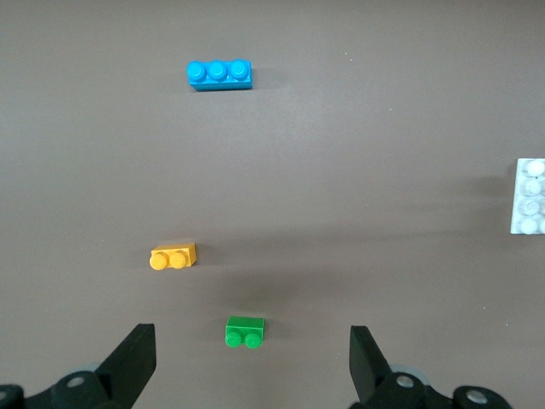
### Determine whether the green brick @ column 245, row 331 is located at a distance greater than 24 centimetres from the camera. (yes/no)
yes

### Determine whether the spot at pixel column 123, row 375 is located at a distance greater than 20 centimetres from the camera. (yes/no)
no

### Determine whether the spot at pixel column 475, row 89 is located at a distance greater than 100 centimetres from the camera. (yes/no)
no

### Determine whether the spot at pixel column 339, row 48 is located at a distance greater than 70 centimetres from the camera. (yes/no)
no

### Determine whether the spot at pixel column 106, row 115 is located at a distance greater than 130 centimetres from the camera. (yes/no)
no

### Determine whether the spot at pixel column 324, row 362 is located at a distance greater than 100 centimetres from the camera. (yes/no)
no

